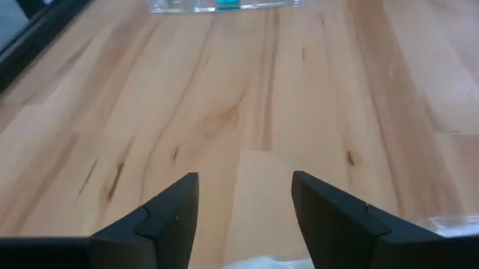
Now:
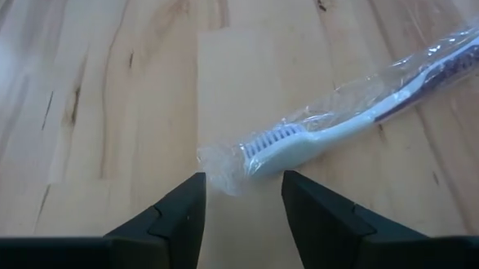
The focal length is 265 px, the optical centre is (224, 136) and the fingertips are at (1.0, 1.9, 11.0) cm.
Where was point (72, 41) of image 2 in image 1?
[124, 117]
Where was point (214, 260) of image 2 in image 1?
out of view
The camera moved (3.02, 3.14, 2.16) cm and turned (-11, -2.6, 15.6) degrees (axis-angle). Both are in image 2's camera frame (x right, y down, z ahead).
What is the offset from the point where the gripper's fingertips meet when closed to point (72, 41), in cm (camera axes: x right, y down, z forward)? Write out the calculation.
In image 1: (124, 117)
Lens distortion: small
Without the rotation = (124, 117) rotated by (11, 2.6, -15.6) degrees = (127, 93)
Disparity in x = 127 − 72 = 55 px
Pixels from centre = 127 − 224 = -97 px
Depth = (focal length × move right − pixels from centre × move ahead) / disparity = (265 × 3.02 − (-97) × 2.16) / 55 = (800.3 − (-209.52)) / 55 = 1009.82 / 55 = 18.4 cm
Right of the camera = (x − centre x) × depth / focal length = (72 − 224) × 18.4 / 265 = -10.6 cm
Down from the camera = (y − centre y) × depth / focal length = (41 − 136) × 18.4 / 265 = -6.6 cm
Offset = (right, down, depth) − fingertips = (-10.6, -6.6, 18.4) − (1.0, 1.9, 11.0) = (-11.6, -8.5, 7.4) cm
Is that point where the fingertips would close? no
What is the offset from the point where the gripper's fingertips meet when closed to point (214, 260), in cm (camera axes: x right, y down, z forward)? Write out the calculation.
In image 1: out of view, so can't triangulate
Estimated depth ≈ 10.4 cm
Right of the camera = (x − centre x) × depth / focal length = (214 − 224) × 10.4 / 265 = -0.4 cm
Down from the camera = (y − centre y) × depth / focal length = (260 − 136) × 10.4 / 265 = 4.9 cm
Offset = (right, down, depth) − fingertips = (-0.4, 4.9, 10.4) − (1.0, 1.9, 11.0) = (-1.4, 3.0, -0.6) cm
Is that point where the fingertips would close? no
